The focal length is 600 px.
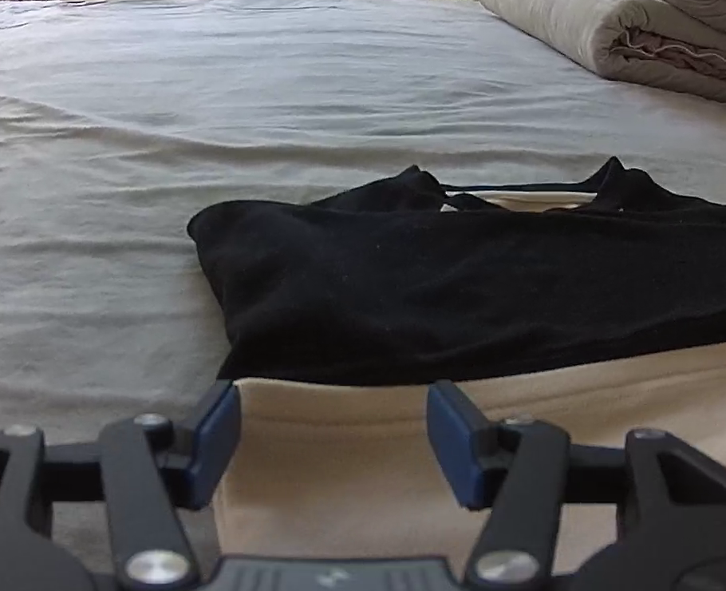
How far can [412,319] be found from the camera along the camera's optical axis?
0.744ft

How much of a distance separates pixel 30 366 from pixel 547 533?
20.6cm

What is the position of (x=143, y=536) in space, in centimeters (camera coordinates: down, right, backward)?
(3.1, -2.8, -6.8)

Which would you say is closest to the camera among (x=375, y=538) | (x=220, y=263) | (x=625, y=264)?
(x=375, y=538)

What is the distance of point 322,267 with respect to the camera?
234 millimetres

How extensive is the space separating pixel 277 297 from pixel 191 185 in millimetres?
165

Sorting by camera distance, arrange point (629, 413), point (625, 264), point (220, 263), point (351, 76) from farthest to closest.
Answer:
1. point (351, 76)
2. point (625, 264)
3. point (220, 263)
4. point (629, 413)

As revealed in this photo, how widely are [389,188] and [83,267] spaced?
0.175 m

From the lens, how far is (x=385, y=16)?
1.037 metres

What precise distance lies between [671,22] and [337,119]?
549 millimetres

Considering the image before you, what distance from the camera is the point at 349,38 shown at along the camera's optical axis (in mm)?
794

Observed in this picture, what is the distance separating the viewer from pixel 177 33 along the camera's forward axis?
81.7cm

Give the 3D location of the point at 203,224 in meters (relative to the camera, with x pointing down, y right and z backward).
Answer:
(-0.034, -0.078, -0.284)

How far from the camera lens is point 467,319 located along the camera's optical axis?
0.782 feet

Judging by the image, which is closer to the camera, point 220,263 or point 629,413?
point 629,413

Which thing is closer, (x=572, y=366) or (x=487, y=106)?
(x=572, y=366)

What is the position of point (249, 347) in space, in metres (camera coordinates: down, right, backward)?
(0.018, -0.038, -0.199)

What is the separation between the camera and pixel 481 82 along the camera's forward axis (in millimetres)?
627

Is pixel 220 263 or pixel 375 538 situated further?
pixel 220 263

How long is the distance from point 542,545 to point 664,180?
441 millimetres

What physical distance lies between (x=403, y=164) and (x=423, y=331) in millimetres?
214

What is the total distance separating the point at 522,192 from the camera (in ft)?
1.230

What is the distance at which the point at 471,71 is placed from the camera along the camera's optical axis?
680mm
